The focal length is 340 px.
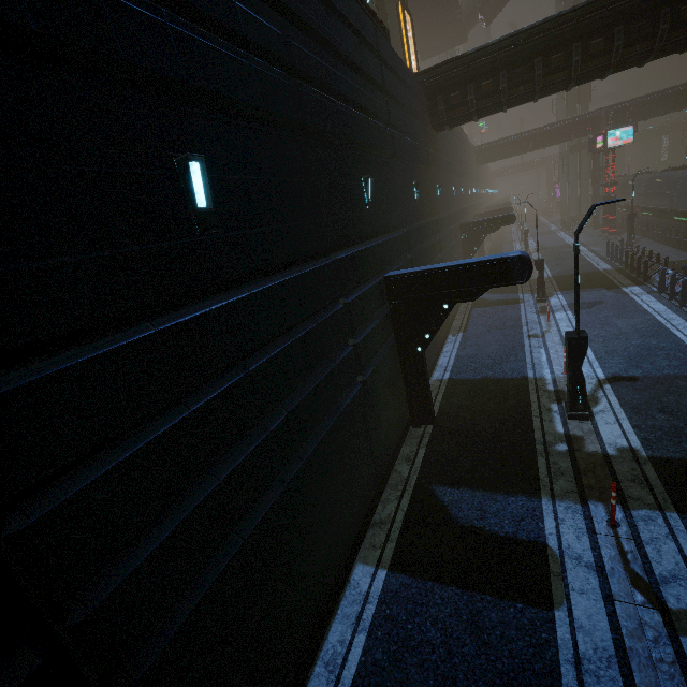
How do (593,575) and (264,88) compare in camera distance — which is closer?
(264,88)

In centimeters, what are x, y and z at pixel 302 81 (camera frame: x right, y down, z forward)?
(-79, -503, 658)

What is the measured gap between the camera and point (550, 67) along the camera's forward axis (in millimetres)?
14227

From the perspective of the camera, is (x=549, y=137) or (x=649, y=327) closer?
(x=649, y=327)

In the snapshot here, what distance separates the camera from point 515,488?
7879mm

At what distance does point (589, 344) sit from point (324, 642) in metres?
13.8

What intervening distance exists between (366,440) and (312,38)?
8.79 metres

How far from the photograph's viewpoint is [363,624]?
19.4 feet

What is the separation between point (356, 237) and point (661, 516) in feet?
27.9

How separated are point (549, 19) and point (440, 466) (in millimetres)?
16774

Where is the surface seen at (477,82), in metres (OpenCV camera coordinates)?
(6.06, -11.86, 15.59)

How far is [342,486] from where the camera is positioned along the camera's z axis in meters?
7.15

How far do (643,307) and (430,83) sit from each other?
14708 millimetres

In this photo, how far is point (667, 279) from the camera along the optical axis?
56.7 feet

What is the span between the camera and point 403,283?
9.40 meters

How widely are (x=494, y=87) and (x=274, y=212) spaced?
50.4ft

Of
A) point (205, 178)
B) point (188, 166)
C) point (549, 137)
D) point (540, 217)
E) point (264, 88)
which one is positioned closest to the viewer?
point (188, 166)

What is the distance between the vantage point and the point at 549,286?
74.0 ft

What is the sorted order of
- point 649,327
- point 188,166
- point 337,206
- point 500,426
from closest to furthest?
point 188,166, point 337,206, point 500,426, point 649,327

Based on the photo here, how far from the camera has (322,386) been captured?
6.26m

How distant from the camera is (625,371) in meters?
11.3

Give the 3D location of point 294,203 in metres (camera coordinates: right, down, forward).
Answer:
(-0.88, -2.53, 6.21)

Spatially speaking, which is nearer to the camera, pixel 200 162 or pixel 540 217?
pixel 200 162
